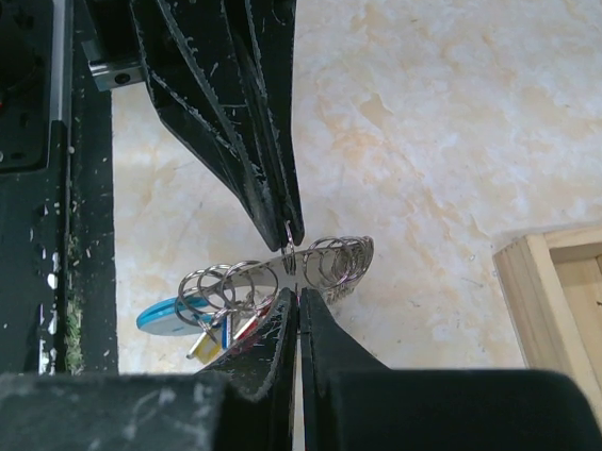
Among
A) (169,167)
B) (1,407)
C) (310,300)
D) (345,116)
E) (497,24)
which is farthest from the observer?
(497,24)

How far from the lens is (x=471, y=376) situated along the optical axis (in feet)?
0.110

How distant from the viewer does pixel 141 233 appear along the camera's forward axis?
0.338m

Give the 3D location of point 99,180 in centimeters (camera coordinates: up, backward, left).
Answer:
(3.9, -36.8, 17.5)

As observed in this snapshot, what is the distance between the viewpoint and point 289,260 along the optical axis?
0.529 ft

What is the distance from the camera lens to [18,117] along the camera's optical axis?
0.359 m

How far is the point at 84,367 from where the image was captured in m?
0.309

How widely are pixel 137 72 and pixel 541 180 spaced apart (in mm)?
371

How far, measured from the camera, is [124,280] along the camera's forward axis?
1.058ft

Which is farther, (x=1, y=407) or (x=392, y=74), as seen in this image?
(x=392, y=74)

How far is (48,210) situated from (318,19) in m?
0.319

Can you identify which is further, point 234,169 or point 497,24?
point 497,24

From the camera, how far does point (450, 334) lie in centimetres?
32.6

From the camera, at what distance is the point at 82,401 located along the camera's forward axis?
0.106 feet

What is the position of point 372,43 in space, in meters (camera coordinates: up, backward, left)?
(0.191, -0.439, -0.075)

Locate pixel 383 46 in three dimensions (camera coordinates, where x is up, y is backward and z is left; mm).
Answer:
(188, -439, -86)

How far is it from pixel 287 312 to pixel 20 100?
0.369 metres

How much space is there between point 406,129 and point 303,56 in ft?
0.418

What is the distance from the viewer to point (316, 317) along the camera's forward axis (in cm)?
11.1

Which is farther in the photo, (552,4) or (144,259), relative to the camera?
(552,4)

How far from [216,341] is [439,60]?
0.384 metres

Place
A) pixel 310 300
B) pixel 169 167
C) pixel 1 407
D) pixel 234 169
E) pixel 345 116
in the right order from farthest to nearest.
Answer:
pixel 345 116
pixel 169 167
pixel 234 169
pixel 310 300
pixel 1 407

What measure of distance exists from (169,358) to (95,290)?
0.270 feet
